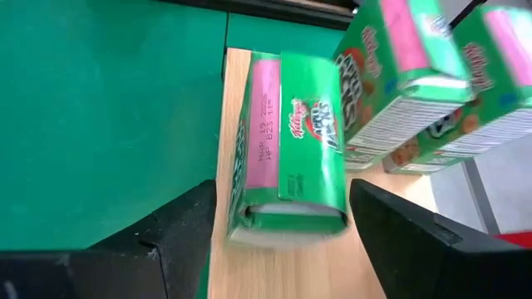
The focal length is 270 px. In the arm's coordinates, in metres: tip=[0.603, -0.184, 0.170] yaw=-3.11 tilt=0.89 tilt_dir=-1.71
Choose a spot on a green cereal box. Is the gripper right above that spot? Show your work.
Green cereal box: pixel (286, 154)
Where the gripper would land: (291, 194)
Error right in the image ~ -0.008 m
Error up in the image ~ 0.004 m
Image right, in the arm's axes = (cos(yaw), sin(yaw)) = (cos(-3.11), sin(-3.11)) = (-1.000, -0.032)
Image up, in the arm's axes = (-sin(yaw), cos(yaw)) = (0.032, -1.000)
Move = error right * image right + error up * image up = -0.008 * (-1.000, -0.032) + 0.004 * (0.032, -1.000) = (0.008, -0.004) m
New position = tip + move = (0.603, -0.184) + (0.008, -0.004) = (0.611, -0.188) m
Length of the move = sqrt(0.008**2 + (-0.004)**2) = 0.009 m
Lined up (within 0.02 m)? 0.009 < 0.02, so yes
